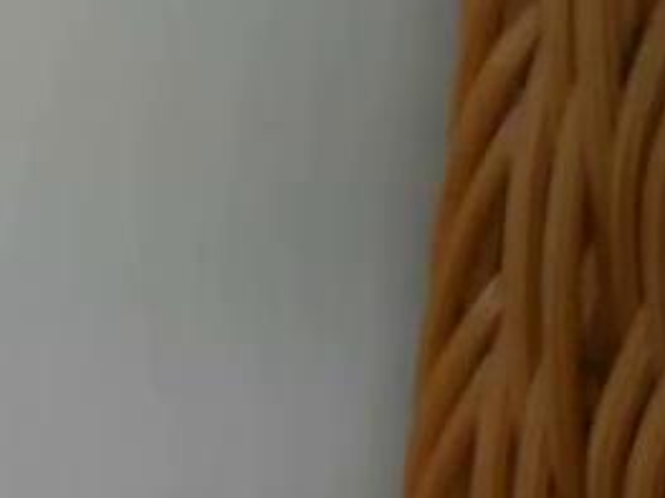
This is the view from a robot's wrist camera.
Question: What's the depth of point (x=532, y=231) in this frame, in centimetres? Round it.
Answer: 13 centimetres

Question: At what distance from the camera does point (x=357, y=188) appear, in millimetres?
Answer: 182 millimetres

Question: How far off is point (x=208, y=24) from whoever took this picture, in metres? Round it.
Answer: 0.16 metres

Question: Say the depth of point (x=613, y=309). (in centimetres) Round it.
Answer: 13 centimetres

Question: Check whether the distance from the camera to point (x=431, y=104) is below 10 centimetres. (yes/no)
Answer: no

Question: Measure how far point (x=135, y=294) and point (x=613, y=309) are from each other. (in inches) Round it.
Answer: 2 inches

